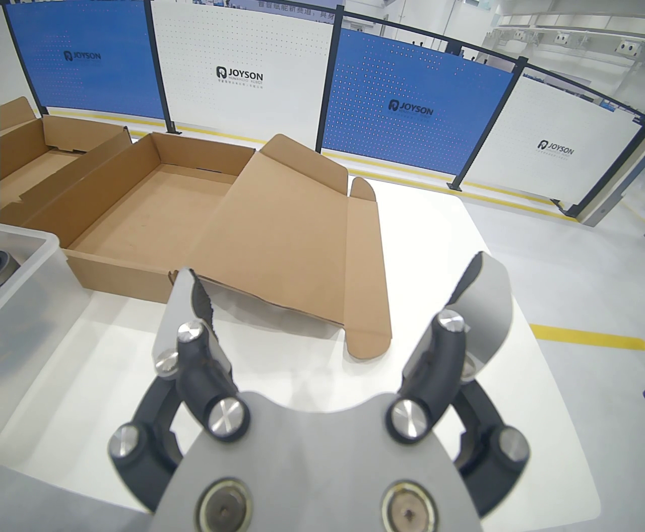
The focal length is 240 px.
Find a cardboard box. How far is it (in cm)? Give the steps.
Location: (269, 224)
Endpoints: (75, 183), (383, 262)
Span in the image = √((383 - 75)² + (262 - 183)²) = 318 px
Physical span ≈ 48.1 cm
Depth = focal length · physical span / span in the image = 240 · 48.1 / 318 = 36.3 cm
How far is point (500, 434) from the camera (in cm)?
6.2
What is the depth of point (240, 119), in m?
2.243
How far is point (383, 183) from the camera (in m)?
0.586
